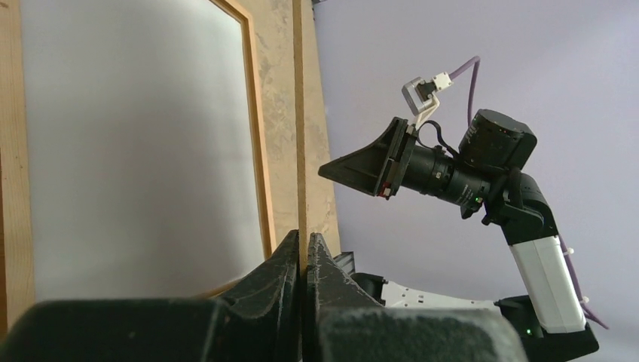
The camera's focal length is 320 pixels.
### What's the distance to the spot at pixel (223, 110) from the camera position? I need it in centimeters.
46.6

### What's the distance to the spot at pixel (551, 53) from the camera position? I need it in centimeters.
72.5

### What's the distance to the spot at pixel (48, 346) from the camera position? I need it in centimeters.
3.0

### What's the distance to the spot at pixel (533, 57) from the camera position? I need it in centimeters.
74.0

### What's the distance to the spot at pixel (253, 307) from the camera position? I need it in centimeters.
6.7

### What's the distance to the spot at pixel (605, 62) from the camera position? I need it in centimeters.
68.4

